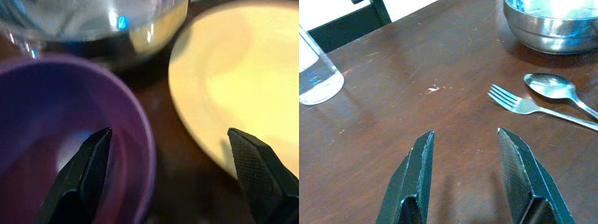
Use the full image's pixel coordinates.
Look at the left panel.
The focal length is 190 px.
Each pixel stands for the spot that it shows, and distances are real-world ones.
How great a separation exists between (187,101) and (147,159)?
0.256 ft

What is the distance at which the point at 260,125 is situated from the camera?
0.523 feet

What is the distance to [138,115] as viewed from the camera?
99mm

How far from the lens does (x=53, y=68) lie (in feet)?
0.374

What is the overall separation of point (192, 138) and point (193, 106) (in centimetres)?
2.7

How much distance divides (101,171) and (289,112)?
16.8cm

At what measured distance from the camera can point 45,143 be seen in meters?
0.141

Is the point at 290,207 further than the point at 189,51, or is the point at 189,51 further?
the point at 189,51

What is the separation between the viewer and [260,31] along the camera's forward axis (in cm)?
20.7

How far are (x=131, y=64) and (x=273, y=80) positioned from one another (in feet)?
0.456

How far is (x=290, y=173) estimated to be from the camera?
0.243ft

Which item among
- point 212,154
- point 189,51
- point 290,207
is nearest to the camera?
point 290,207

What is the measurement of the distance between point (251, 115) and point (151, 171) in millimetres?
120

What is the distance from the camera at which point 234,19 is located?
0.208 m

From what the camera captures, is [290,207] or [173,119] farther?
[173,119]

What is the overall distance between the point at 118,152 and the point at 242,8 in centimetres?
20.6

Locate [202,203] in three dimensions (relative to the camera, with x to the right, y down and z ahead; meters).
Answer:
(0.036, 0.064, 0.129)

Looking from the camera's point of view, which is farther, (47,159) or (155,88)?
(155,88)

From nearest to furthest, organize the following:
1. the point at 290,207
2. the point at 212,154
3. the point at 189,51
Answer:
the point at 290,207 < the point at 212,154 < the point at 189,51

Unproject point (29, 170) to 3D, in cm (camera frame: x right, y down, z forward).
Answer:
(-8.6, 4.3, 13.5)

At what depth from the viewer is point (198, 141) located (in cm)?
13.9

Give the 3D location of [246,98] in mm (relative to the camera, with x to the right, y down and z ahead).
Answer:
(89, -11, 173)

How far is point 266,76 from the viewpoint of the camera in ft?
0.612
